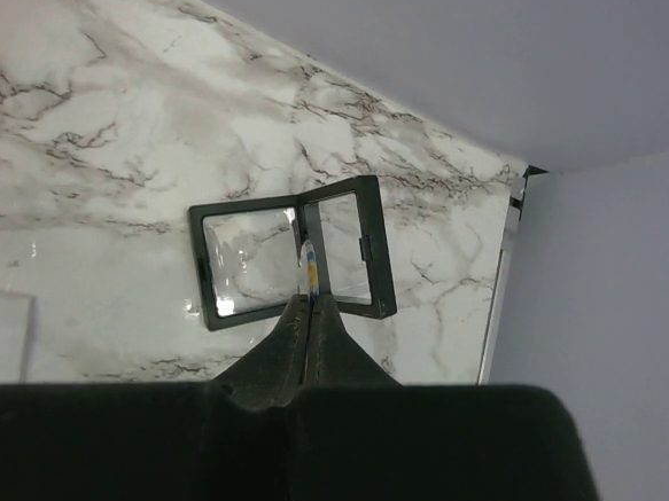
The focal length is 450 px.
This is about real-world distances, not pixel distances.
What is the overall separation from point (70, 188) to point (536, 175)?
14.56 inches

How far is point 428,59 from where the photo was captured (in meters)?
0.274

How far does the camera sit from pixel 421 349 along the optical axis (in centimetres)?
32.3

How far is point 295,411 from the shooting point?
0.040 metres

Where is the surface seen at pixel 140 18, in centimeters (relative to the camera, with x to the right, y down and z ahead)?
(-10.5, -12.5, 23.8)

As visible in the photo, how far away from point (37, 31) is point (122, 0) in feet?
0.149

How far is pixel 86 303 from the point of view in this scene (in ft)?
0.740

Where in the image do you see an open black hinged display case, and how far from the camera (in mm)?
(249, 265), 264 mm

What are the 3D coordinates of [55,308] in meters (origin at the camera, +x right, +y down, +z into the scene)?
(-0.137, 0.029, 0.219)

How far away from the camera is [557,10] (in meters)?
0.213

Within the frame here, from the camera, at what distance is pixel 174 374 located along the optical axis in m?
0.245

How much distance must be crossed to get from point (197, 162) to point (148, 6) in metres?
0.087

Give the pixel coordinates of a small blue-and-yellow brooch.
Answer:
(304, 259)

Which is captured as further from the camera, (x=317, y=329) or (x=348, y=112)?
(x=348, y=112)

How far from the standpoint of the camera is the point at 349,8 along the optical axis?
0.245 meters

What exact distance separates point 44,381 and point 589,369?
348 mm

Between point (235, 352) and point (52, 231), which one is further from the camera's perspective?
point (235, 352)

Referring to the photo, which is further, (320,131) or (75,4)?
(320,131)

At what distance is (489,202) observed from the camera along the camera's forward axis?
35.5cm
